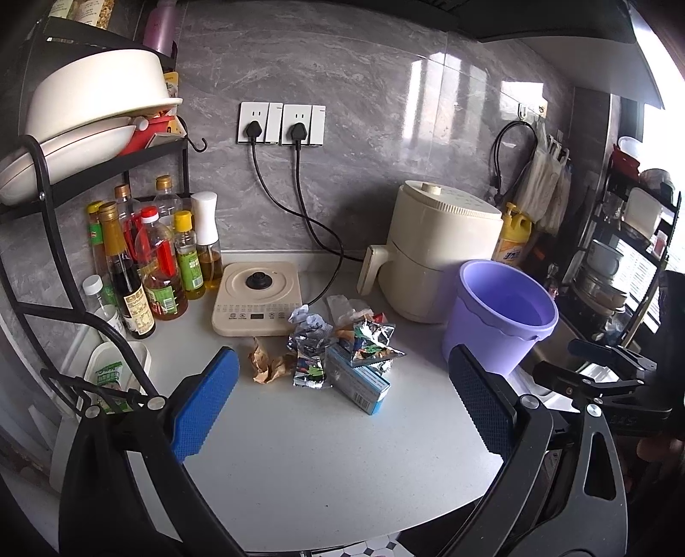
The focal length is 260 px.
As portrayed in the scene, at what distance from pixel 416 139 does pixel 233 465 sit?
27.39 inches

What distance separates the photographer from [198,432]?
0.070 meters

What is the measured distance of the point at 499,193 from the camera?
2.047ft

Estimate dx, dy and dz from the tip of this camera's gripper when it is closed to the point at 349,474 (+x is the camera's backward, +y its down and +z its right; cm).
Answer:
(-13.0, 21.5, 1.0)

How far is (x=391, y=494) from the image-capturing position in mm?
238

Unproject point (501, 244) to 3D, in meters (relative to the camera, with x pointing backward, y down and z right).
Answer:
(-0.668, -0.092, 0.467)

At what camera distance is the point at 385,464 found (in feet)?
0.904

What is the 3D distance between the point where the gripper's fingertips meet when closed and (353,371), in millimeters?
228

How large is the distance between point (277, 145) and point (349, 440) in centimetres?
54.1

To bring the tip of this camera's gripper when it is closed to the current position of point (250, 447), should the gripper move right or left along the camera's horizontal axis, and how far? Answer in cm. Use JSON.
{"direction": "left", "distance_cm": 11.7}

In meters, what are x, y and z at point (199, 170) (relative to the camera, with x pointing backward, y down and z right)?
(-0.468, -0.222, -0.300)

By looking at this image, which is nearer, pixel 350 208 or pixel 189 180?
pixel 189 180

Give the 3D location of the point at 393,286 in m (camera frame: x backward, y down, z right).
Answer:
(-0.537, 0.024, 0.106)

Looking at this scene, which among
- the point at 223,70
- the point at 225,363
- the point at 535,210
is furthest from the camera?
the point at 535,210

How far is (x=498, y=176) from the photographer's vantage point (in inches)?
24.05

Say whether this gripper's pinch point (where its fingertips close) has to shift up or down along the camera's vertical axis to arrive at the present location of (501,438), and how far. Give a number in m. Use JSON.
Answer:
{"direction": "down", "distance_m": 0.020}

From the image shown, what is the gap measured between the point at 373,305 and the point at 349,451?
1.075 ft

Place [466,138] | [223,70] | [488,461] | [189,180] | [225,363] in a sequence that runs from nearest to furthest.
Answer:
[225,363] → [488,461] → [223,70] → [189,180] → [466,138]

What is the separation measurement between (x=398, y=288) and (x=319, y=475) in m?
0.373

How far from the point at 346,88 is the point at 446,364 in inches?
22.77

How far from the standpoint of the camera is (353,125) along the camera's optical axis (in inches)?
19.45

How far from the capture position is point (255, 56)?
364 mm

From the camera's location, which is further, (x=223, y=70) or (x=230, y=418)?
(x=223, y=70)

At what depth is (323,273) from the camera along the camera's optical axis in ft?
2.133

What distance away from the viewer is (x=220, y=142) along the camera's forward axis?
1.472 ft

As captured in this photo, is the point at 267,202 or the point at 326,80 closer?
the point at 326,80

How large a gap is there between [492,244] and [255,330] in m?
0.469
